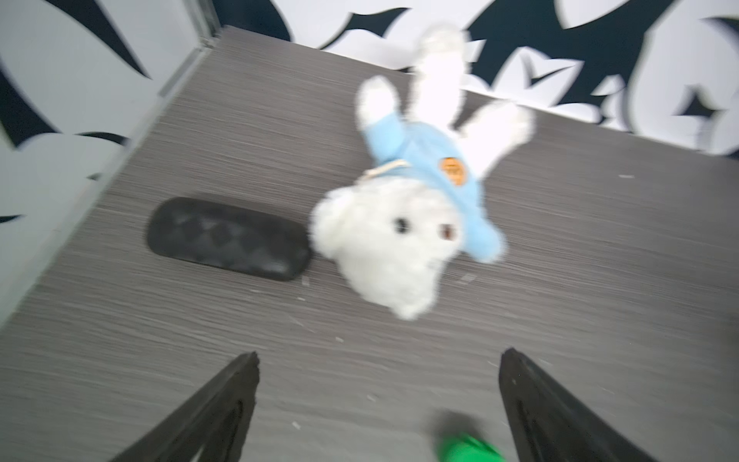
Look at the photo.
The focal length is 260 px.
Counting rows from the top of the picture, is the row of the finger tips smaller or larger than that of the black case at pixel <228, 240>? larger
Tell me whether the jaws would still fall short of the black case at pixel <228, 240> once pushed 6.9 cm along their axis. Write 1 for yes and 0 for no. 1
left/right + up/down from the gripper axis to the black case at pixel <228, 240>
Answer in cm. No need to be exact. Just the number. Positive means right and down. -14, 4
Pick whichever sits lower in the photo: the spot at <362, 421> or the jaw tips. the spot at <362, 421>
